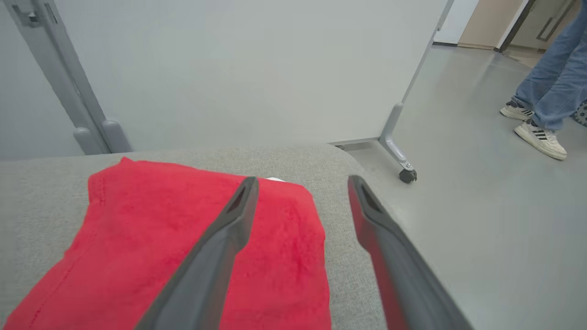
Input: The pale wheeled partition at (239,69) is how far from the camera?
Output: Estimated at 22.4 inches.
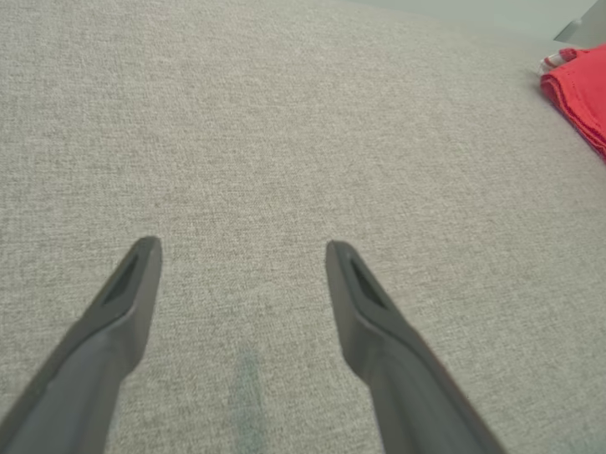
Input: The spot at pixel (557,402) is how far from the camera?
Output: Estimated at 8.0 inches.
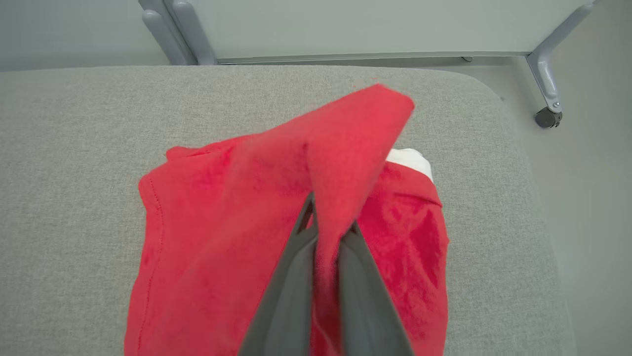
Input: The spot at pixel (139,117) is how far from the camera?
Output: Estimated at 9.7 inches.
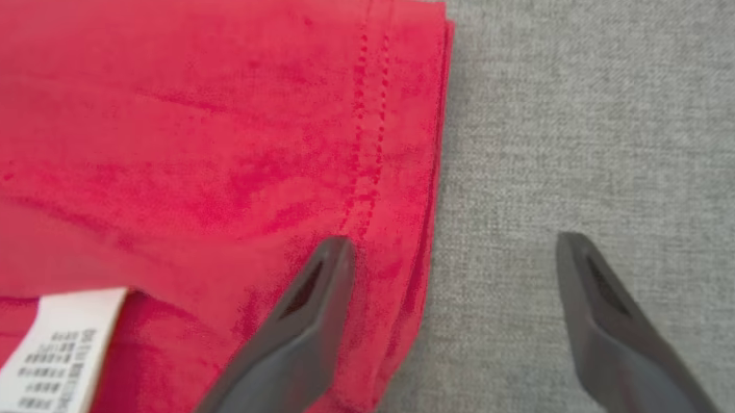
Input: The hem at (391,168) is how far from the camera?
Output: Estimated at 4.5 inches.
